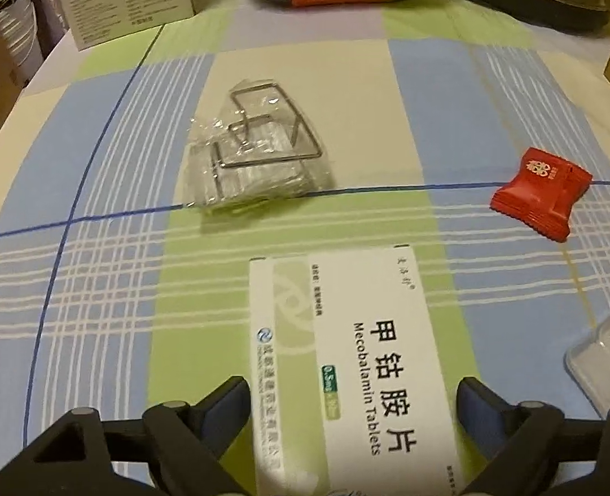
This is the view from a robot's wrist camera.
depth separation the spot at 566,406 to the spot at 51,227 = 3.3 inches.
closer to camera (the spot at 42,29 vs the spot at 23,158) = The spot at 23,158.
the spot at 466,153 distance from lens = 9.7 inches.
